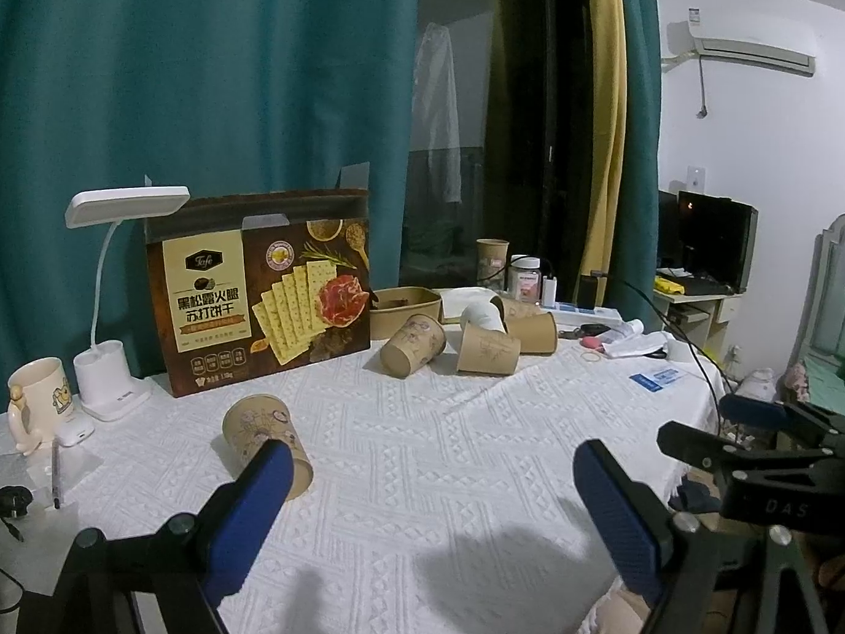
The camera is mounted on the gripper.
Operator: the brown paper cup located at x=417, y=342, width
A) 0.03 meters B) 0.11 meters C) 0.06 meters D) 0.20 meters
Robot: C) 0.06 meters
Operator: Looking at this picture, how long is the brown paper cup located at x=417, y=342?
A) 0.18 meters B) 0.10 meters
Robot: B) 0.10 meters
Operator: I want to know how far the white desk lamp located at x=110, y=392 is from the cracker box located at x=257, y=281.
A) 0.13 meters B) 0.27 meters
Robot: B) 0.27 meters
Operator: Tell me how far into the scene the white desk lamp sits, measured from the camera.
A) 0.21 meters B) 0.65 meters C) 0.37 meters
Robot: C) 0.37 meters
